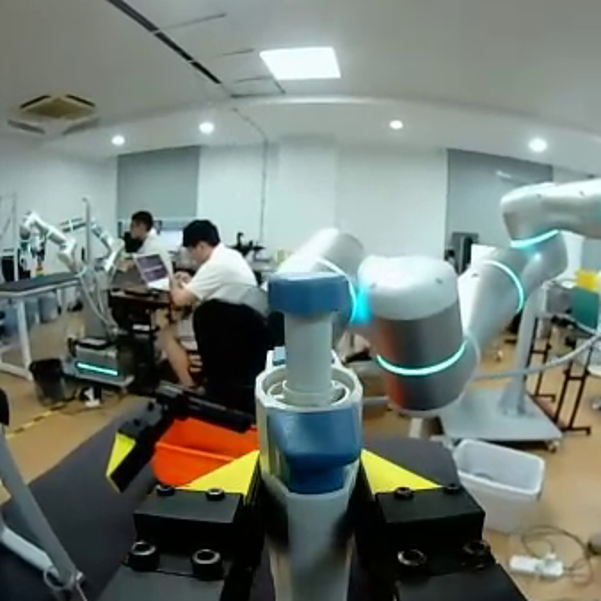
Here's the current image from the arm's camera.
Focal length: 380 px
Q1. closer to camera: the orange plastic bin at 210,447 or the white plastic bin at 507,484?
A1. The orange plastic bin.

